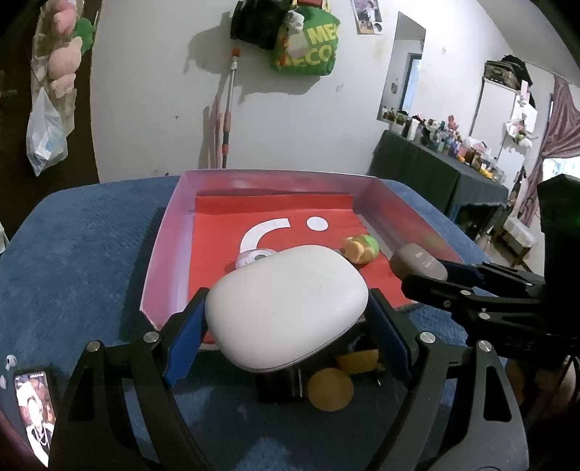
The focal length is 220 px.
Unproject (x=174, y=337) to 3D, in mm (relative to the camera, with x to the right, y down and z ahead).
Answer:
(-45, 42, 73)

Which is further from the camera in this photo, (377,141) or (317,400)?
(377,141)

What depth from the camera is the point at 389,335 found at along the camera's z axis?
0.269 ft

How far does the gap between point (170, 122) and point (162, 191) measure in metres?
0.877

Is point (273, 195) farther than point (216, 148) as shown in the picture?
No

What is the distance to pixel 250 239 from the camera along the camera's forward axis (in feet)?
0.939

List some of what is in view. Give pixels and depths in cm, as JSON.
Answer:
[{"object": "white case", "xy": [286, 304], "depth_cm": 9.4}]

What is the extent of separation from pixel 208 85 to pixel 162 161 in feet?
1.609

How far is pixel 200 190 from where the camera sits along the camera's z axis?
11.77 inches

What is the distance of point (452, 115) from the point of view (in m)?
1.402

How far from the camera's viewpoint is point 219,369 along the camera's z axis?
0.152m

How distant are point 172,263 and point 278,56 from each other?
1026 mm

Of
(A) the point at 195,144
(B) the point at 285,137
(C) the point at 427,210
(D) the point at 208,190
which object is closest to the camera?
(D) the point at 208,190

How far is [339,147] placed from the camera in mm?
1350

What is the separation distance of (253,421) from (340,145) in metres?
1.453

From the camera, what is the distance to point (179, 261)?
217mm

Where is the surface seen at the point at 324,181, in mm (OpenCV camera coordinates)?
(59, -79, 346)

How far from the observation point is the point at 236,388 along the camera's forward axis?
0.464 ft
